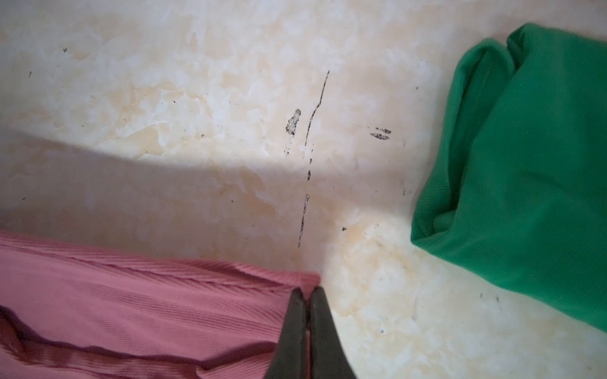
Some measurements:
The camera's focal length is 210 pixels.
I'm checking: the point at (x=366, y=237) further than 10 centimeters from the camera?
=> yep
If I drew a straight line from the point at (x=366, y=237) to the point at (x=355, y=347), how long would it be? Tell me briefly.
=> Looks like 8.1 centimeters.
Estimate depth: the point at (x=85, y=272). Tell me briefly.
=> 17.5 centimeters or so.
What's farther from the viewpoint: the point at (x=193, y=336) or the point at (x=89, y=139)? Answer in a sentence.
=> The point at (x=89, y=139) lies farther out.
